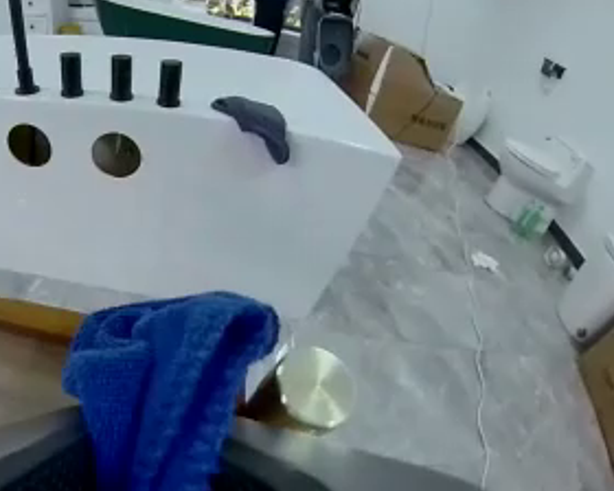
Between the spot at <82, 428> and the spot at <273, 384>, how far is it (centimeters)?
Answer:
5.5cm
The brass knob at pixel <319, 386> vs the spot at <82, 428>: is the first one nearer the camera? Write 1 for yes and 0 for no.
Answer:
0
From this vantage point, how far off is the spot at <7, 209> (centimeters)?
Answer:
59.9cm
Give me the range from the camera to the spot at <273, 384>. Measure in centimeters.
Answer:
9.4cm
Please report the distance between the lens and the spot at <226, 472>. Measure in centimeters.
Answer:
6.9cm
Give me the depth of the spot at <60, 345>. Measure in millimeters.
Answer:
106mm
